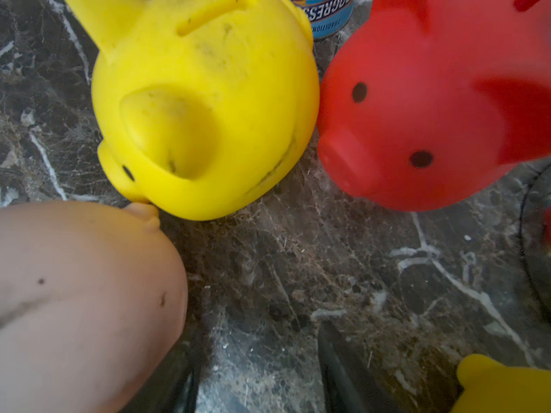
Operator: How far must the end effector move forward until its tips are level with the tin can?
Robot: 16.7cm
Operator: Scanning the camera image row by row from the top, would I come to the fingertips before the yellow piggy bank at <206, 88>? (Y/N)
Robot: N
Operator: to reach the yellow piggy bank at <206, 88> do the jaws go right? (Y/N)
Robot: N
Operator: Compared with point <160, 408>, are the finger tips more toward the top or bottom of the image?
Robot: top
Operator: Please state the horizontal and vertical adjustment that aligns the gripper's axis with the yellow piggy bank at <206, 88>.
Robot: 1.9cm to the left, 8.6cm up
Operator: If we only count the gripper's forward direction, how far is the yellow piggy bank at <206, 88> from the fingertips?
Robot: 2.8cm
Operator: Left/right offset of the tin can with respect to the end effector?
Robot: 5.3cm to the right
